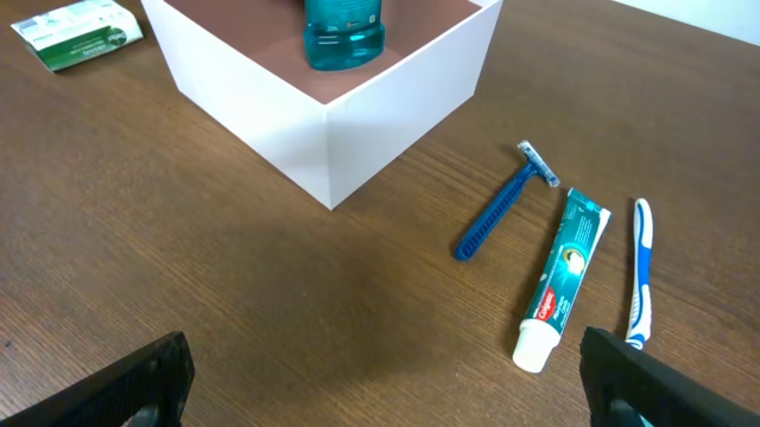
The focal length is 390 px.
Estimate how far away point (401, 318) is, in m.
0.234
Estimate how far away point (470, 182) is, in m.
0.303
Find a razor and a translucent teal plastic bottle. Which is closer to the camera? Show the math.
Razor: at (537, 167), depth: about 30.5 cm
Translucent teal plastic bottle: at (344, 34), depth: about 34.7 cm
Compare the depths: 30.5 < 34.7
Answer: razor
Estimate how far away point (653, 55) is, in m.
0.435
